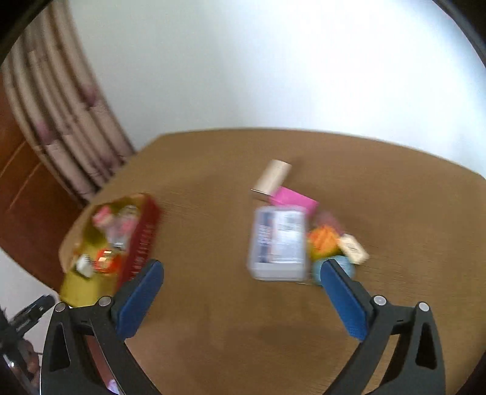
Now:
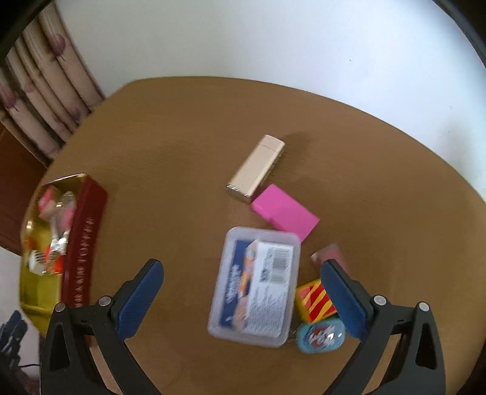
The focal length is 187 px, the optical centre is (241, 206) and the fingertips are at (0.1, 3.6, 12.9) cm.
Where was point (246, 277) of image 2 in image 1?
[271, 231]
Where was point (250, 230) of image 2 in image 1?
[271, 207]
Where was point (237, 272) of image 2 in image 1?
[264, 229]
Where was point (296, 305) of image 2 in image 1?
[309, 249]
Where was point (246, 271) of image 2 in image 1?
[270, 227]
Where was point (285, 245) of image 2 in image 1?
[295, 211]
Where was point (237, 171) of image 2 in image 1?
[258, 181]
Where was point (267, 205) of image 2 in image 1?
[280, 197]
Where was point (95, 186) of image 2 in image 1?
[151, 200]
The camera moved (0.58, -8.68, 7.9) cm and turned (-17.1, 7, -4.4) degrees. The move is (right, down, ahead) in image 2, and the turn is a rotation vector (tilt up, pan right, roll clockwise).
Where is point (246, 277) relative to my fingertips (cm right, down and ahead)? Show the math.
Match in image 1: (271, 231)
Lens distortion: small
With the camera's turn undone = (271, 231) rotated by (17.1, -7, 4.4) degrees = (248, 176)
Shift in y = 176 - 277 = -101 px
Pixels from centre = 176 - 206 = -30 px
Depth = (focal length * move down - pixels from centre * move ahead) / shift = (187 * (-8.68) - (-30) * 7.9) / (-101) = (-1623.16 - (-237)) / (-101) = -1386.16 / (-101) = 13.7 cm
Right of the camera ≈ 0.4 cm
Down from the camera ≈ 5.5 cm
Offset = (right, down, depth) - fingertips = (0.4, 5.5, 13.7) - (0.1, 3.6, 12.9) = (0.3, 1.9, 0.8) cm
If I closed now, would that point be between the fingertips? no
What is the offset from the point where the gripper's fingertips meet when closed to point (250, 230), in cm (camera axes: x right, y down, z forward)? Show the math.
Match in image 1: (271, 207)
Lens distortion: small
With the camera's turn undone = (271, 207) rotated by (17.1, -7, 4.4) degrees = (251, 151)
Shift in y = 151 - 230 = -79 px
Pixels from centre = 151 - 206 = -55 px
Depth = (focal length * move down - pixels from centre * move ahead) / shift = (187 * (-8.68) - (-55) * 7.9) / (-79) = (-1623.16 - (-434.5)) / (-79) = -1188.66 / (-79) = 15.0 cm
Right of the camera = (x - centre x) * depth / focal length = (250 - 241) * 15.0 / 187 = 0.7 cm
Down from the camera = (y - centre y) * depth / focal length = (230 - 206) * 15.0 / 187 = 1.9 cm
Offset = (right, down, depth) - fingertips = (0.7, 1.9, 15.0) - (0.1, 3.6, 12.9) = (0.6, -1.7, 2.1) cm
If I closed now, would that point be between the fingertips? no
